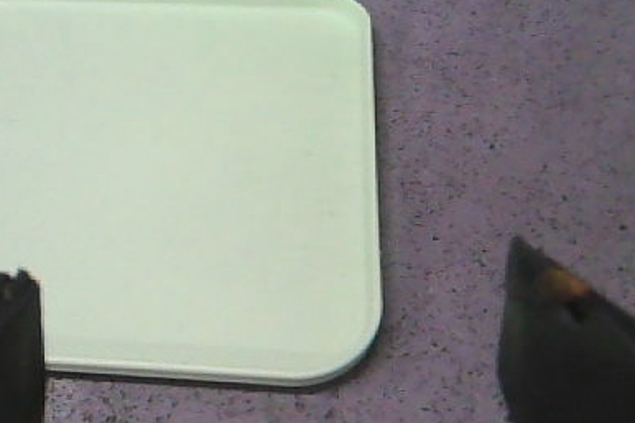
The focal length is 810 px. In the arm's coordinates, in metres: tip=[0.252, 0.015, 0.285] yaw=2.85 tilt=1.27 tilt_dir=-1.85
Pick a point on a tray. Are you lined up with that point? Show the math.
Tray: at (158, 150)
Spot straight below the gripper: below the picture
Error right in the picture ≈ -0.060 m
Error up in the picture ≈ 0.232 m
Picture right, in the arm's axes = (cos(yaw), sin(yaw)) = (cos(2.85), sin(2.85)) = (-0.958, 0.287)
Picture up, in the arm's axes = (-sin(yaw), cos(yaw)) = (-0.287, -0.958)
Move = error right × picture right + error up × picture up = -0.060 × (-0.958, 0.287) + 0.232 × (-0.287, -0.958) = (-0.009, -0.239) m
Target = tip + move = (0.252, 0.015) + (-0.009, -0.239) = (0.243, -0.224) m
Distance to move = √((-0.009)² + (-0.239)²) = 0.239 m
Lined up (within 0.02 m)? 0.239 ≥ 0.02, so no
